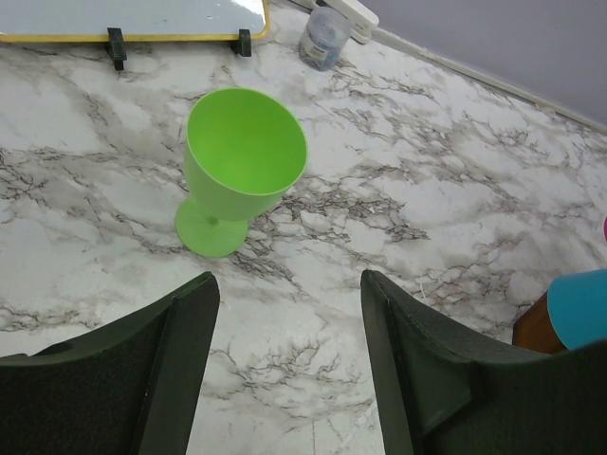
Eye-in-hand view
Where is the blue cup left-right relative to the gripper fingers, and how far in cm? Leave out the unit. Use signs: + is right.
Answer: 27.0
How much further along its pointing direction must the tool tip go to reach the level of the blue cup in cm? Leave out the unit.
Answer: 9.8
